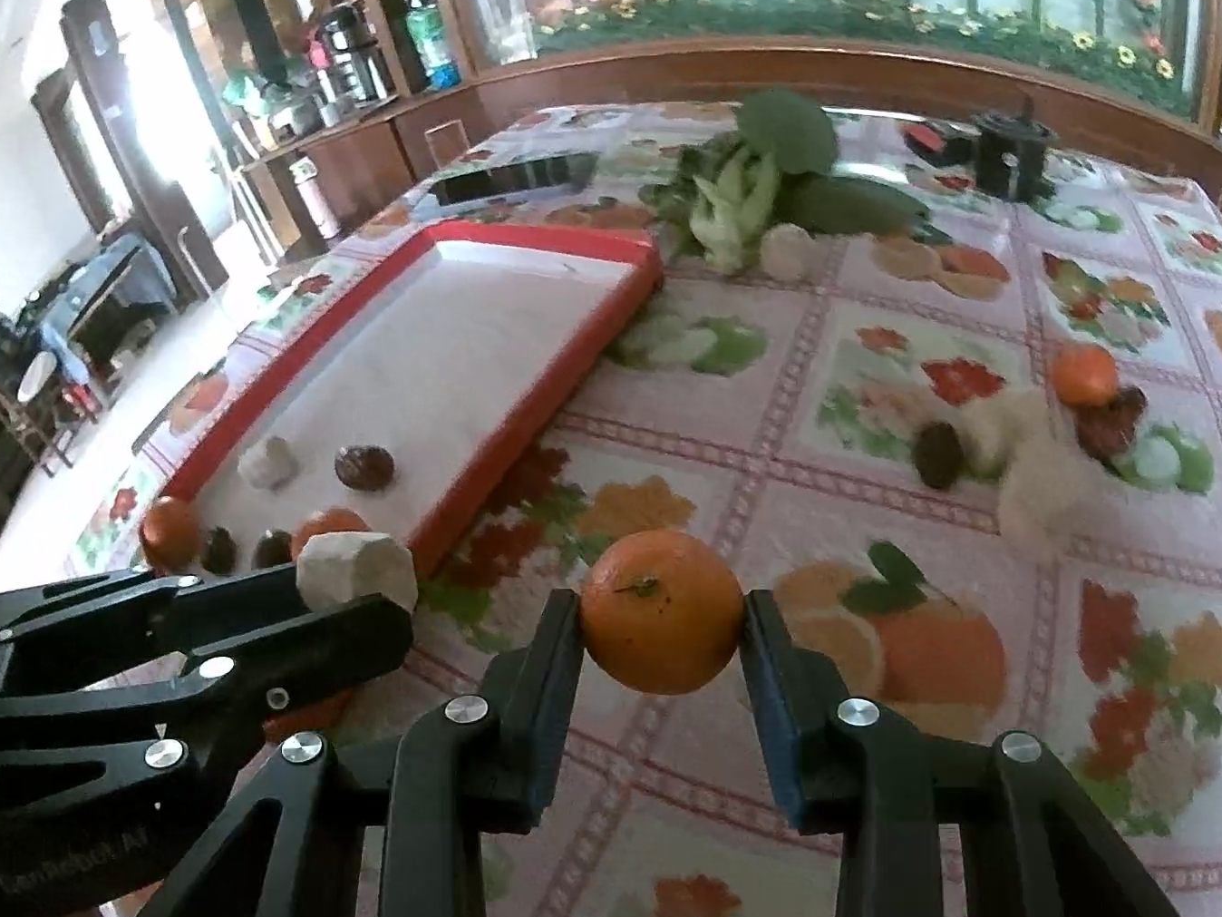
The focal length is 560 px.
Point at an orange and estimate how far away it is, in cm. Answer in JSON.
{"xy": [659, 599], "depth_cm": 10.4}
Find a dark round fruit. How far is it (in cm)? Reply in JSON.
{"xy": [367, 468], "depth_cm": 23.1}
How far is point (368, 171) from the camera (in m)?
1.294
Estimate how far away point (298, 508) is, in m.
0.243
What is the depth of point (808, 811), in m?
0.064
